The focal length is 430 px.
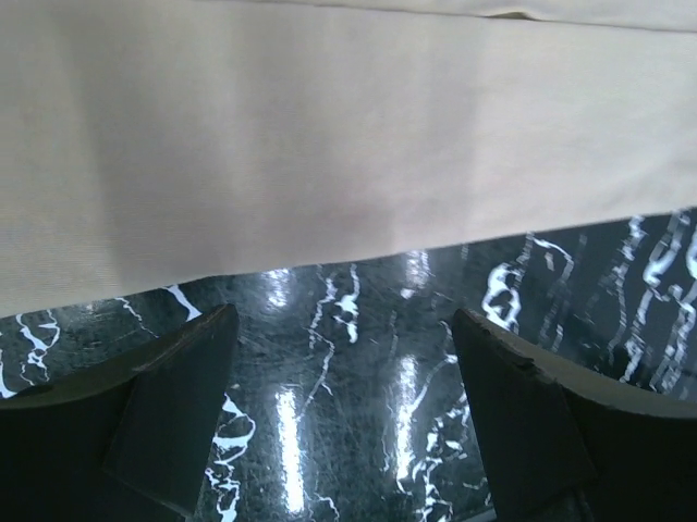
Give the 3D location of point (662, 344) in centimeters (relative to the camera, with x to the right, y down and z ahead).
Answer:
(23.8, 6.0, 32.0)

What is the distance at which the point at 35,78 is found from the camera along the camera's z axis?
0.124m

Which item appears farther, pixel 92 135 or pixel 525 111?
pixel 525 111

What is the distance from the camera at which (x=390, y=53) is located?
0.158m

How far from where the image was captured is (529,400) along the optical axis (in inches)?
3.46

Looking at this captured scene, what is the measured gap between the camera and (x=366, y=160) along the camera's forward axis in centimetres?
17.2

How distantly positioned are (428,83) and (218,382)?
0.445ft

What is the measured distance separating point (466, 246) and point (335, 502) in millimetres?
170

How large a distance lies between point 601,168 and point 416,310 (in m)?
0.122

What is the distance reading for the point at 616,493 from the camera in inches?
2.47

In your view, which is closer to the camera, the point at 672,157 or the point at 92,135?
the point at 92,135

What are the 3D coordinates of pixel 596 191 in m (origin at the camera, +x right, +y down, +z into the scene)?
(0.131, -0.039, 0.225)

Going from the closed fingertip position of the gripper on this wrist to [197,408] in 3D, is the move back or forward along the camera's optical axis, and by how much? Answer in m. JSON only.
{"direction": "back", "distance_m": 0.036}

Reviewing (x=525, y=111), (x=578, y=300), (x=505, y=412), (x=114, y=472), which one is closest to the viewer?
(x=114, y=472)

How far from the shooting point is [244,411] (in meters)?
0.201

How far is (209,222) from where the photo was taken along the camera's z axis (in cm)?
15.9

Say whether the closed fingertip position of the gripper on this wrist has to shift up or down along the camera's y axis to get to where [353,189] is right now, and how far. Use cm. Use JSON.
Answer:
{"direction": "up", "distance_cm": 5.0}

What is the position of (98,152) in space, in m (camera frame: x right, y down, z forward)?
(-0.082, -0.037, 0.137)

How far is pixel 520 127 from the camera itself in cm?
19.2

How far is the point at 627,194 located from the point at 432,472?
20.6 cm

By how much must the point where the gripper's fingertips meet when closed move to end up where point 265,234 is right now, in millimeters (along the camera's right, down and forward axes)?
(-32, -31, 19)

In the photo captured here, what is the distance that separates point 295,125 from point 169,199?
0.173 feet

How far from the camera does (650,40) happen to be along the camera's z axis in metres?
0.200

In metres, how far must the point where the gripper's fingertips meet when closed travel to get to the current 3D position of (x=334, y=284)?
0.045

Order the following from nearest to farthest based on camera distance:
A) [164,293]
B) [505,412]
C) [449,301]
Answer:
1. [505,412]
2. [164,293]
3. [449,301]

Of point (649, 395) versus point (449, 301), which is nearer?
point (649, 395)
